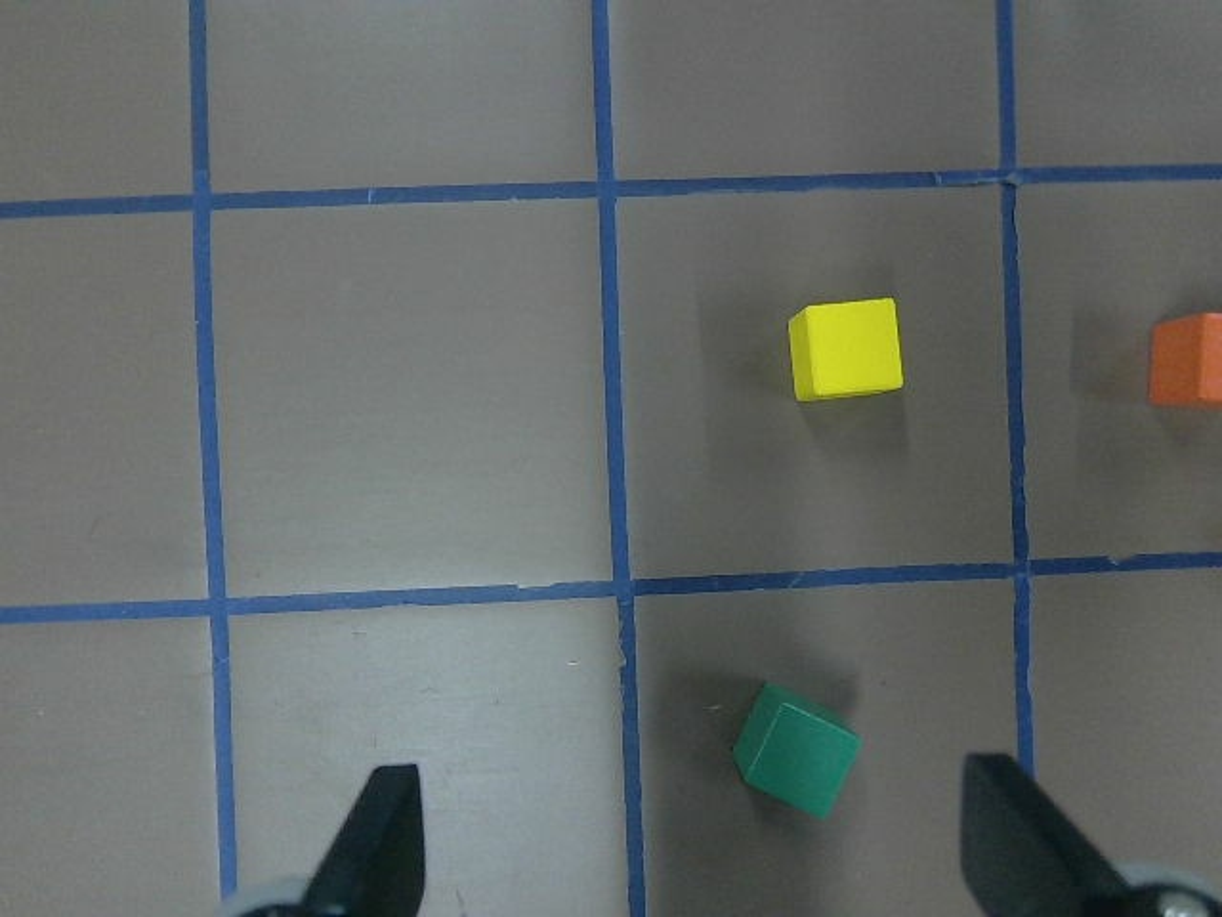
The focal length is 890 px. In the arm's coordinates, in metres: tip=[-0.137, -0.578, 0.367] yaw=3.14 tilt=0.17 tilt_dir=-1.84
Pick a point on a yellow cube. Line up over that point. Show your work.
Yellow cube: pixel (842, 342)
Where the gripper would land: (617, 589)
Error right in the picture ≈ 0.125 m
Error up in the picture ≈ 0.135 m
Picture right, in the arm's axes = (cos(yaw), sin(yaw)) = (cos(3.14), sin(3.14)) = (-1.000, 0.002)
Picture up, in the arm's axes = (-sin(yaw), cos(yaw)) = (-0.002, -1.000)
Move = error right * picture right + error up * picture up = 0.125 * (-1.000, 0.002) + 0.135 * (-0.002, -1.000) = (-0.125, -0.135) m
New position = tip + move = (-0.137, -0.578) + (-0.125, -0.135) = (-0.262, -0.713) m
Length of the move = sqrt((-0.125)^2 + (-0.135)^2) = 0.184 m
Lined up already (within 0.02 m)? 0.184 >= 0.02, so no
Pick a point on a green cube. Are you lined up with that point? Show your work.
Green cube: pixel (795, 749)
Where the gripper would land: (617, 589)
Error right in the picture ≈ 0.093 m
Error up in the picture ≈ -0.085 m
Picture right, in the arm's axes = (cos(yaw), sin(yaw)) = (cos(3.14), sin(3.14)) = (-1.000, 0.002)
Picture up, in the arm's axes = (-sin(yaw), cos(yaw)) = (-0.002, -1.000)
Move = error right * picture right + error up * picture up = 0.093 * (-1.000, 0.002) + (-0.085) * (-0.002, -1.000) = (-0.093, 0.085) m
New position = tip + move = (-0.137, -0.578) + (-0.093, 0.085) = (-0.230, -0.493) m
Length of the move = sqrt((-0.093)^2 + 0.085^2) = 0.126 m
Lined up (within 0.02 m)? 0.126 >= 0.02, so no
